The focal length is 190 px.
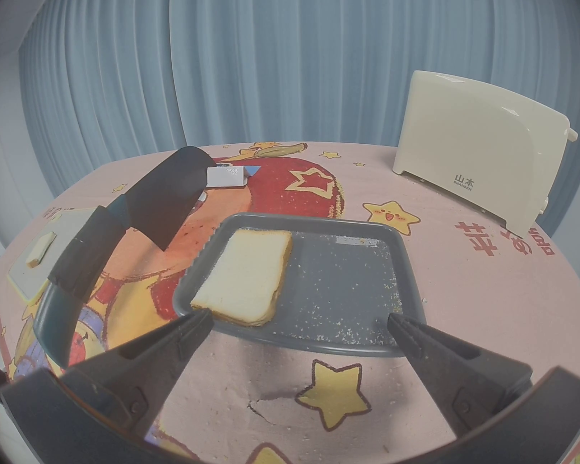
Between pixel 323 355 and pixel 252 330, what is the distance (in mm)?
43

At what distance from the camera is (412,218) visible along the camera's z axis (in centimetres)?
17.7

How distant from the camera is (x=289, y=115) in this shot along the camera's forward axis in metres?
0.79

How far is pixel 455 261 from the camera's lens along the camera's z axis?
0.13m

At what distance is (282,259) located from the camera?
13.1 centimetres

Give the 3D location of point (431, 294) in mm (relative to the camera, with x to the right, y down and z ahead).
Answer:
(101, 47, 110)

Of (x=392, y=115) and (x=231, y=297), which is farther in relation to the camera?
(x=392, y=115)

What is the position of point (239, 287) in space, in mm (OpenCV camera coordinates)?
(-32, 35, 116)

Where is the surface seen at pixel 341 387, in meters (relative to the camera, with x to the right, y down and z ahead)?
(0.025, 0.081, 0.078)

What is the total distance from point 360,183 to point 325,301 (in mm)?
183

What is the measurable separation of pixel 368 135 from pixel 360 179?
2.388 ft

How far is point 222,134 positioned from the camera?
0.88m

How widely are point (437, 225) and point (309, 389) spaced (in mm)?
193

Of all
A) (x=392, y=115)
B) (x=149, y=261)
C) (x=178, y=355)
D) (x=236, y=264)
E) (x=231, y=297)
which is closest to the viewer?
(x=178, y=355)

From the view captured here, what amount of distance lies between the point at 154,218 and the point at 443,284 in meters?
0.25

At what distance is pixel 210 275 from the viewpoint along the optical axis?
12.4 cm

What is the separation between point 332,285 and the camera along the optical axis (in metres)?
0.12

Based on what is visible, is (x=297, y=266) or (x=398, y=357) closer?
(x=398, y=357)

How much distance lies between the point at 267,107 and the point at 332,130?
33.5cm

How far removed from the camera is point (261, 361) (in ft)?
0.30

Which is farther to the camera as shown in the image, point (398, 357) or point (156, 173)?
point (156, 173)

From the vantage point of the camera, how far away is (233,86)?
75.3 cm

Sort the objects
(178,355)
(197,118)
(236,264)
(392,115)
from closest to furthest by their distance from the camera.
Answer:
1. (178,355)
2. (236,264)
3. (392,115)
4. (197,118)
